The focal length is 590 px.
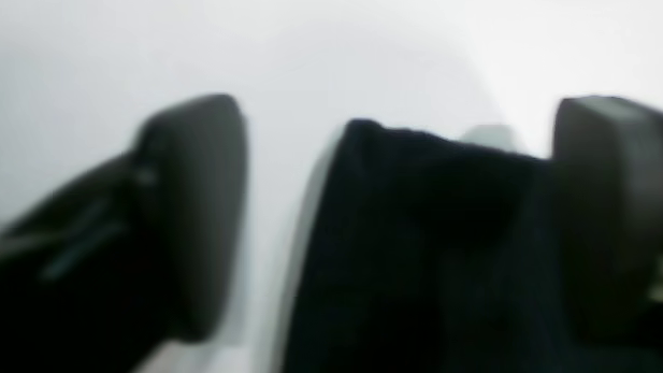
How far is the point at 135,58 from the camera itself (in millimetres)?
131

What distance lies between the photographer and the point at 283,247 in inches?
5.18

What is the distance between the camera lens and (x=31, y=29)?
133 millimetres

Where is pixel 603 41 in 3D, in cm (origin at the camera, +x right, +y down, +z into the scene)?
(6.6, -3.5, 13.3)

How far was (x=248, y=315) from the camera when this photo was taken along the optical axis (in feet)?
0.435

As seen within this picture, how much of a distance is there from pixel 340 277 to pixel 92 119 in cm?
6.2

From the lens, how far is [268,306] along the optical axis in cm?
13.2

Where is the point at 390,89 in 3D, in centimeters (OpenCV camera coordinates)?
(1.4, -2.2, 13.1)

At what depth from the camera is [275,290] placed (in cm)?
13.2

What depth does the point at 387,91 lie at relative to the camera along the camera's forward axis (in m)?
0.131

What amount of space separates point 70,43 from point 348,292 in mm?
80

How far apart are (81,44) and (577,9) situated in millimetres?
114

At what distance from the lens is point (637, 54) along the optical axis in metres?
0.133

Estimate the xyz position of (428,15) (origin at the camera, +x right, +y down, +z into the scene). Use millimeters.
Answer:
(23, -40, 132)

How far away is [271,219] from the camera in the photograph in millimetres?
132

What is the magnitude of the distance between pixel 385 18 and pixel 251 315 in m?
0.072

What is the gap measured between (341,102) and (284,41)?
19mm
